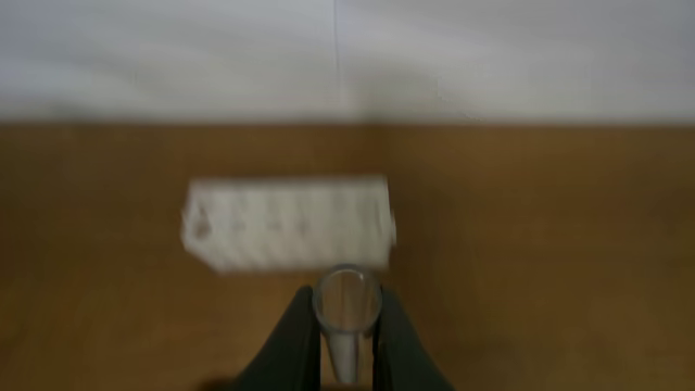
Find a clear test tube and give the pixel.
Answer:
[348,350]

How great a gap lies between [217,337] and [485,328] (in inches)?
10.41

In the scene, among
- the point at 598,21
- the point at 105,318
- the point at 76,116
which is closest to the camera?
the point at 598,21

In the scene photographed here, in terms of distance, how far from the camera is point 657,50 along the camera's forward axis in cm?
34.5

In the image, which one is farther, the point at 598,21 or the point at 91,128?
the point at 91,128

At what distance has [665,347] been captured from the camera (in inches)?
13.16

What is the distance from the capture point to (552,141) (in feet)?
1.444

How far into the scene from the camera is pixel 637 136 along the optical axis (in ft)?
1.443

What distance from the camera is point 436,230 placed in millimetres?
394

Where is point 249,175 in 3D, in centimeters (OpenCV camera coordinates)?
(-11.7, -2.8, 43.3)

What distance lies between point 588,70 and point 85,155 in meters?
0.601

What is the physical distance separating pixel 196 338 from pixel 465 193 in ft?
1.073

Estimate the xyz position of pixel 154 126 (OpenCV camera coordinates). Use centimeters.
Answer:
(-25.4, -9.6, 47.1)

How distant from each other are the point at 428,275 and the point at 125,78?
15.92 inches

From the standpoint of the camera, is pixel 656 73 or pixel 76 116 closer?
pixel 656 73

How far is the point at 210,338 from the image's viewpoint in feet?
1.150

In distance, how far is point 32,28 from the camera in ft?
1.136

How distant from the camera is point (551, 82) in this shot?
388mm
